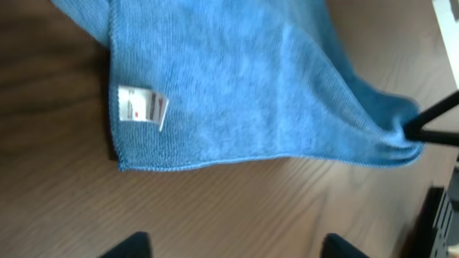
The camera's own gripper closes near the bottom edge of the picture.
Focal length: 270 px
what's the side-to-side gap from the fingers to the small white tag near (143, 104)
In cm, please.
That's 5.5 cm left.
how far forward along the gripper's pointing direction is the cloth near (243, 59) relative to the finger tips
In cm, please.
Something like 17.0 cm.
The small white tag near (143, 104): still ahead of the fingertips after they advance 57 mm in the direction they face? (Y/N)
Y
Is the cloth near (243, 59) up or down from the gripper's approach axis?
It's up in the gripper's frame.
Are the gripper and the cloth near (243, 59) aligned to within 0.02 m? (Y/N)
N
